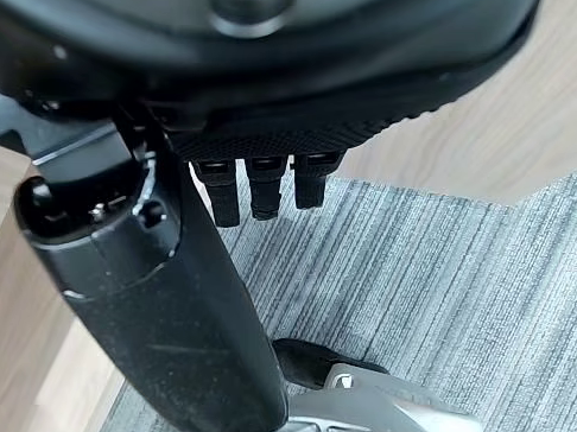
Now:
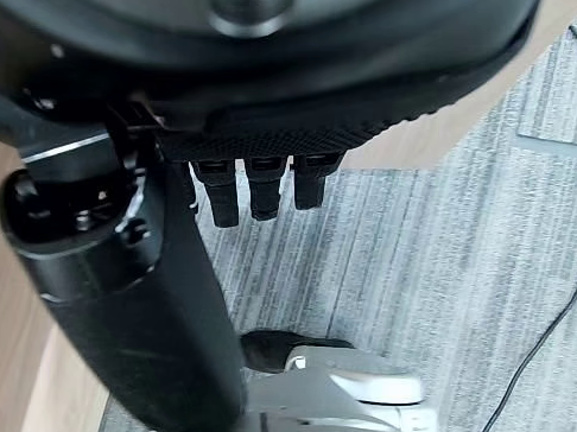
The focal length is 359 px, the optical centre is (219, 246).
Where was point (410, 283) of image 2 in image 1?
[462, 320]
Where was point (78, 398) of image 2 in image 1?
[100, 370]
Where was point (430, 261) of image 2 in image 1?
[487, 302]
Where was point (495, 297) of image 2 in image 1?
[550, 351]
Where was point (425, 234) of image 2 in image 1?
[487, 272]
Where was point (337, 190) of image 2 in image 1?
[400, 210]
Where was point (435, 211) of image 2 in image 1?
[502, 251]
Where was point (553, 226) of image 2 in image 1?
out of view
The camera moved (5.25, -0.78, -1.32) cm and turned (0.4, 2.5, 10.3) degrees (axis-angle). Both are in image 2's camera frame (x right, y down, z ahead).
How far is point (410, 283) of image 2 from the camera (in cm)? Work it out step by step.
In image 1: (462, 320)
Lens distortion: small
Corrected for the turn = (462, 320) rotated by (-0.4, -2.5, -10.3) degrees = (449, 278)
Parallax in x = 449 − 410 = 39 px
Pixels from centre = 449 − 219 = 230 px
Depth = (focal length × move right − pixels from centre × move ahead) / parallax = (359 × 5.25 − 230 × (-1.32)) / 39 = (1884.75 − (-303.6)) / 39 = 2188.35 / 39 = 56.1 cm
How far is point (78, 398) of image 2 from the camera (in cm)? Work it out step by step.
In image 1: (100, 370)
Lens distortion: small
Corrected for the turn = (100, 370) rotated by (-0.4, -2.5, -10.3) degrees = (107, 396)
Parallax in x = 107 − 78 = 29 px
Pixels from centre = 107 − 219 = -112 px
Depth = (focal length × move right − pixels from centre × move ahead) / parallax = (359 × 5.25 − (-112) × (-1.32)) / 29 = (1884.75 − 147.84) / 29 = 1736.91 / 29 = 59.9 cm
